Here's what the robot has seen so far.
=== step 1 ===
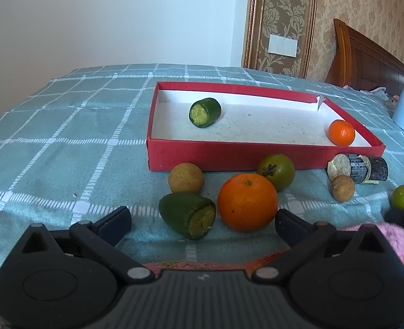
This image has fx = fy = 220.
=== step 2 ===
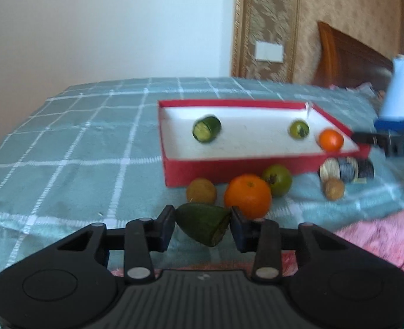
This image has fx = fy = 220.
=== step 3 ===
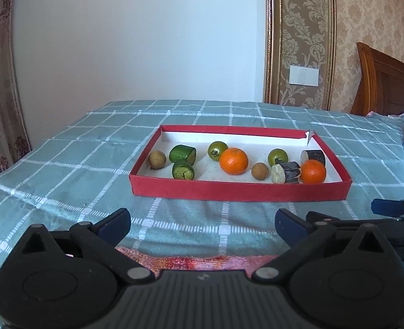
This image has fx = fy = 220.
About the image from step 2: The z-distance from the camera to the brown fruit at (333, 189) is 20.6 cm.
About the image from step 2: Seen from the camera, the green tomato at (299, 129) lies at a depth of 31.7 cm.
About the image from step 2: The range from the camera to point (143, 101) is 45.4 cm.
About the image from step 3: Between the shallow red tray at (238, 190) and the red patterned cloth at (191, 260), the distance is 11.1 cm.
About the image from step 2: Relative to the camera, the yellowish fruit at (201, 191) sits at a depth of 19.2 cm.
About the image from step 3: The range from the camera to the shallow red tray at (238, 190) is 26.5 cm.
